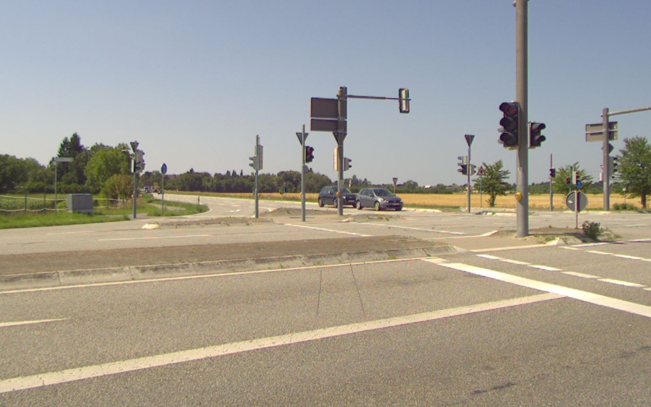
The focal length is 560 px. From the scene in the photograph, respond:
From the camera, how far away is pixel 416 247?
11.5 metres

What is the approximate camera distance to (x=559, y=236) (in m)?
14.6

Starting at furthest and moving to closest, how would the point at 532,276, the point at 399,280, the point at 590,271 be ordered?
the point at 590,271, the point at 532,276, the point at 399,280

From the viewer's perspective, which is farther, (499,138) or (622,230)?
(622,230)

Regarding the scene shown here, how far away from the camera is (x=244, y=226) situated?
1708 centimetres

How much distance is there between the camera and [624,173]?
65635 millimetres

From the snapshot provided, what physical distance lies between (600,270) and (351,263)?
12.8 feet

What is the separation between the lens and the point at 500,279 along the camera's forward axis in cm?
851

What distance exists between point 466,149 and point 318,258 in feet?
91.5

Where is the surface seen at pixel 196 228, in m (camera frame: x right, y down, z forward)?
(-3.80, 0.71, 16.22)

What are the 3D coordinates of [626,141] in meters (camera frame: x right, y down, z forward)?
(32.00, -6.57, 64.86)

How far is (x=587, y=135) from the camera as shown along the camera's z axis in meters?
40.1

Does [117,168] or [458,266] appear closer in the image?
[458,266]

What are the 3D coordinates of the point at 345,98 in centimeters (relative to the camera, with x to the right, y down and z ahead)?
(98, -533, 2958)

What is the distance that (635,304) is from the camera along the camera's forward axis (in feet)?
23.1

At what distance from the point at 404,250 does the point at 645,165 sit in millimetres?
61733

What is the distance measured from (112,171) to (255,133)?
42.5 meters

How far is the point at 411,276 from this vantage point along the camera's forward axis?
846 cm

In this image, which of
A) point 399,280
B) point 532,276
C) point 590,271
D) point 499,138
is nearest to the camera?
point 399,280

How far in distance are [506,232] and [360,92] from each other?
1641 cm

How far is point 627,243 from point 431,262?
630 centimetres

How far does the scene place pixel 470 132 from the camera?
119 ft

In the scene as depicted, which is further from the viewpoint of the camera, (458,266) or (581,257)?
(581,257)
